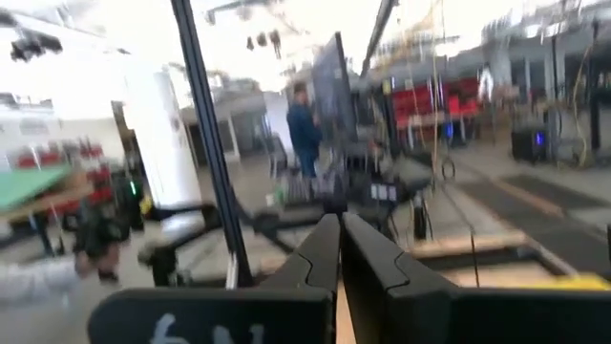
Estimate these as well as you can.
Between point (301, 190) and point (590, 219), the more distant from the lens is point (590, 219).
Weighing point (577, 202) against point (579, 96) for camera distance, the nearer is point (577, 202).
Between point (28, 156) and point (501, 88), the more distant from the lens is point (501, 88).
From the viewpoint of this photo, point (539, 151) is 4.18 m away.
